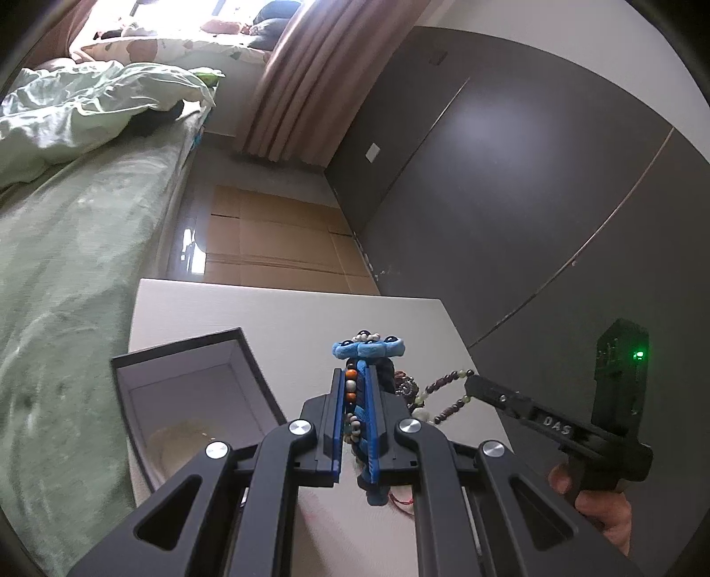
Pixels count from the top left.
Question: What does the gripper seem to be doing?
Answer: Picking up beaded bracelets, perhaps to box them

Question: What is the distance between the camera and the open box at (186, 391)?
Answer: around 18.6 cm

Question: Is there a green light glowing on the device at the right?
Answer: Yes, a small green light is glowing on it.

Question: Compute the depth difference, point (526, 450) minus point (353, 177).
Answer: around -79.1 cm

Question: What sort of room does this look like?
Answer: A bedroom

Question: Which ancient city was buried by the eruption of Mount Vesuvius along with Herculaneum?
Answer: Pompeii was buried by the eruption in AD 79.

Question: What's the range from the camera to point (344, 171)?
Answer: around 144.9 cm

